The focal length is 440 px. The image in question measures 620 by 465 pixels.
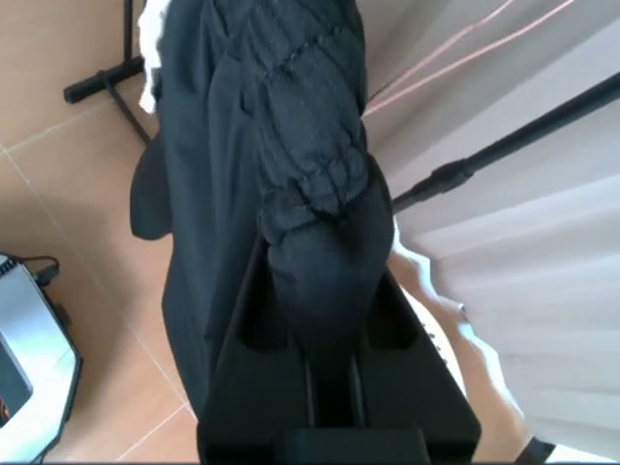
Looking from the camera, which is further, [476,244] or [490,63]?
[476,244]

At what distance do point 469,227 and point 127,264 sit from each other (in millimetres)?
951

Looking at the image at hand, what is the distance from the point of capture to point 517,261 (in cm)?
117.8

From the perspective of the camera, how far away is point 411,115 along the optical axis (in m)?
1.176

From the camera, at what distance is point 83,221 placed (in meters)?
1.146

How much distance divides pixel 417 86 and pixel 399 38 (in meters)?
0.121

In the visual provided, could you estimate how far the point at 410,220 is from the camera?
1426 millimetres

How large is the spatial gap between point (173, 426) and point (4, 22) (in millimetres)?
1260

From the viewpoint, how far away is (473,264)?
1.327 metres

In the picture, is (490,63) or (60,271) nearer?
(490,63)

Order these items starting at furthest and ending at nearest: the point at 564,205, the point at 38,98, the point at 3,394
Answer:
the point at 38,98 > the point at 564,205 > the point at 3,394

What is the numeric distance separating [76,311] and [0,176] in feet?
1.382

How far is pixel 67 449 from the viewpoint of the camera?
1.013 m

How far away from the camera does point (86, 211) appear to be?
115.5cm

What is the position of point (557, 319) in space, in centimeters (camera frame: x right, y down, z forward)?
(65.1, 23.1, 118.3)

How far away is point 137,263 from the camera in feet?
3.861

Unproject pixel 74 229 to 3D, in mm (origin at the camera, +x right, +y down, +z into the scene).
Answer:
(-650, -7, 1131)

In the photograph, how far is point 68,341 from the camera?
2.778 ft

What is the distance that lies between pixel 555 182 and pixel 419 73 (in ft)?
1.298

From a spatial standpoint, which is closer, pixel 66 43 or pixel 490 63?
pixel 490 63

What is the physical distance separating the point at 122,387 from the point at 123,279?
288 mm

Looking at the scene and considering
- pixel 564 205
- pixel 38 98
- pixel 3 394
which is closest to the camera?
pixel 3 394

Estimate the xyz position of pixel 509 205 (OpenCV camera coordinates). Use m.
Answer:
(0.470, -0.063, 1.060)
